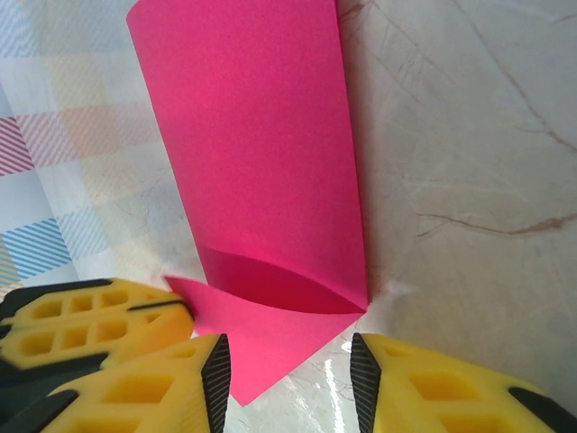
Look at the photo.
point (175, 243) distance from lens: 194 mm
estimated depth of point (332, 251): 99 mm
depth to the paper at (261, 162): 107 mm
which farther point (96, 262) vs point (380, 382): Point (96, 262)
